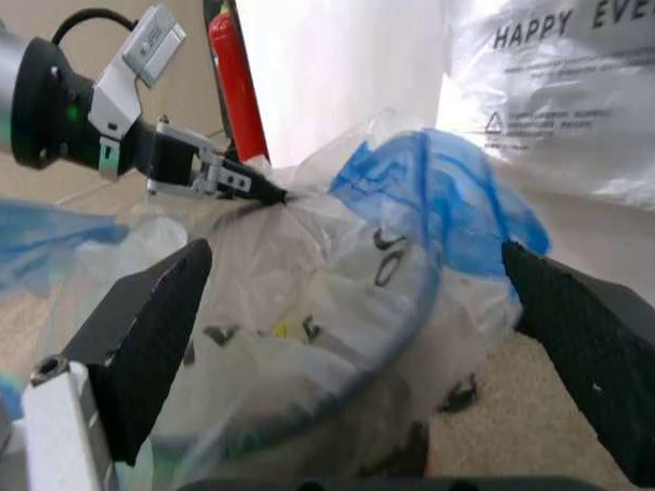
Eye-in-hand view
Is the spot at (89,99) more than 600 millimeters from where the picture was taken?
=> No
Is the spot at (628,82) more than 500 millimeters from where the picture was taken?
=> No
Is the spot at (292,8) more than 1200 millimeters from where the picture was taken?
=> No
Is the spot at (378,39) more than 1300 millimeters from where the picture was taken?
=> No
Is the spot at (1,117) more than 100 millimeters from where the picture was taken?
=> Yes
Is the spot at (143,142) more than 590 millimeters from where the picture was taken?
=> No
